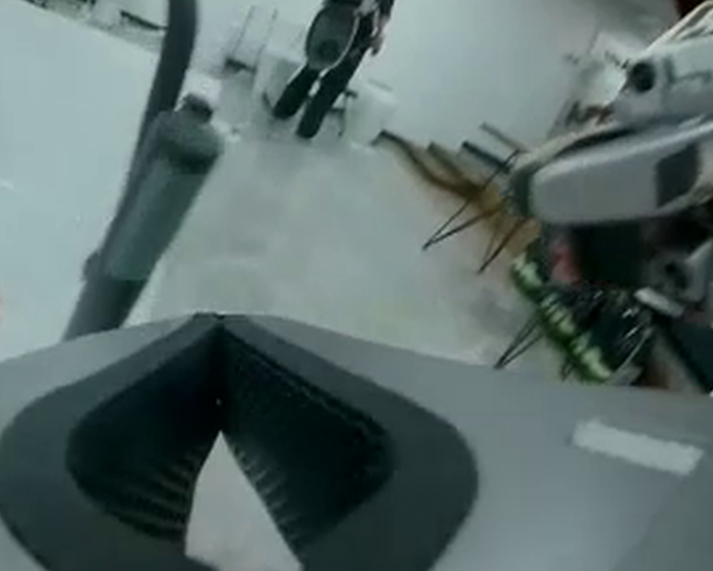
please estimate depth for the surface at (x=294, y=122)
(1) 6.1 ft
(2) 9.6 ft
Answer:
2
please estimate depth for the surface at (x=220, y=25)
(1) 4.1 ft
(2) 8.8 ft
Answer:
2
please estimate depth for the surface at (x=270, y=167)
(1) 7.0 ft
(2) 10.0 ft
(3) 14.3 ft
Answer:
1
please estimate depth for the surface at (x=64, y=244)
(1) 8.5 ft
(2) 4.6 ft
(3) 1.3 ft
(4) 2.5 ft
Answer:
4
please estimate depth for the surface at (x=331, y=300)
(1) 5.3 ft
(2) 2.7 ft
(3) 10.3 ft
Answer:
1
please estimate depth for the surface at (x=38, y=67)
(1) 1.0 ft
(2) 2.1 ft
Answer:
2
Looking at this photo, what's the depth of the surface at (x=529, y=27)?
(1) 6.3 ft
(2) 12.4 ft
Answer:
2
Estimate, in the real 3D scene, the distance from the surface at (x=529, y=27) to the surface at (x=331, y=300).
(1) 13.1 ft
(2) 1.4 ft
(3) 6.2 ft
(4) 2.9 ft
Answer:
1
